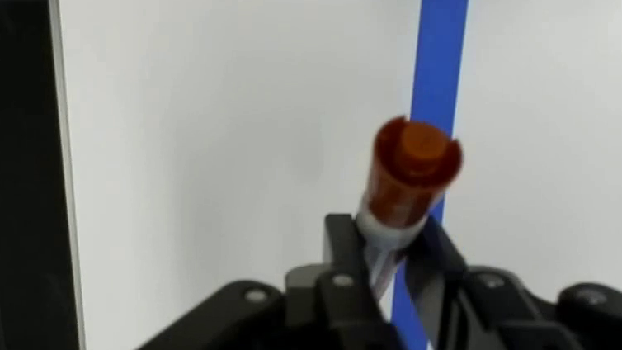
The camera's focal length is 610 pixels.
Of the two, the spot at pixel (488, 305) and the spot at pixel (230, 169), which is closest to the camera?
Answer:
spot at pixel (488, 305)
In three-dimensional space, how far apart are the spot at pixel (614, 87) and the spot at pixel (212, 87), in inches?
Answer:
8.6
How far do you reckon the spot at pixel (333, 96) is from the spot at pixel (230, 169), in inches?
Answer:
3.2
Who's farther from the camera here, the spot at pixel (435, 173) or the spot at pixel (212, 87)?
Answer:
spot at pixel (212, 87)
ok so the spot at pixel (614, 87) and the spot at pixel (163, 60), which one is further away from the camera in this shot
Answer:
spot at pixel (163, 60)
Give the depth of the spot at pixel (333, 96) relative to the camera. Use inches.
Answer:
13.7
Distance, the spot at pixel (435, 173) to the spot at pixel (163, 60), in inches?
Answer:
11.6
